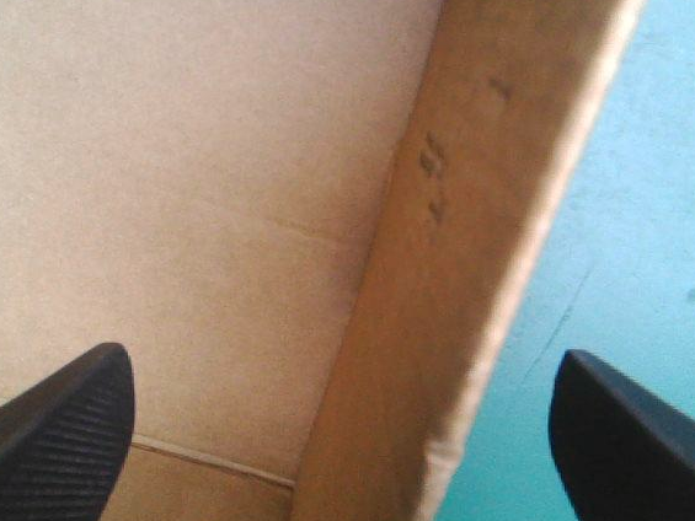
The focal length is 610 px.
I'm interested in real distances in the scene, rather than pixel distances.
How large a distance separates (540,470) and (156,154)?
15.5 centimetres

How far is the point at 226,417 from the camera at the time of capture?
196mm

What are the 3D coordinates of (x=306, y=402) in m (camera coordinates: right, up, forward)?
(-0.013, -0.045, 0.194)

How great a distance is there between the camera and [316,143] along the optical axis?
17.0cm

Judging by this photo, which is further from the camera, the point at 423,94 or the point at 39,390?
the point at 423,94

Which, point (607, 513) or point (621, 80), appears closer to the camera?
point (607, 513)

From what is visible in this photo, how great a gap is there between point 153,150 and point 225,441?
0.311 ft

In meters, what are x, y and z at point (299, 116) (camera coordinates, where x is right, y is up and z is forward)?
(-0.013, 0.040, 0.167)

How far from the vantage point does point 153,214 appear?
176mm

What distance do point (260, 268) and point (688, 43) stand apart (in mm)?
133

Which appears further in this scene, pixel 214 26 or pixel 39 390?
pixel 214 26

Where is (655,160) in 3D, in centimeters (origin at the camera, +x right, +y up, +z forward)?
(8.6, 2.8, 17.1)

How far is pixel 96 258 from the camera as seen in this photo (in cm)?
18.0

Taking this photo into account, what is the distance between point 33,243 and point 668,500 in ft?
0.55

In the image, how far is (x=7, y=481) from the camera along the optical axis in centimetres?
8.0

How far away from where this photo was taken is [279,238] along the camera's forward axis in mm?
178

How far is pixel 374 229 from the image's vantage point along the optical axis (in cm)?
17.7

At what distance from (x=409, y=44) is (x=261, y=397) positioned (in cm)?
11.5

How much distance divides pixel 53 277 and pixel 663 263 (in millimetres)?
180

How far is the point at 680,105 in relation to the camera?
0.17 m

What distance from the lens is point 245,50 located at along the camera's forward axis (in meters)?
0.16
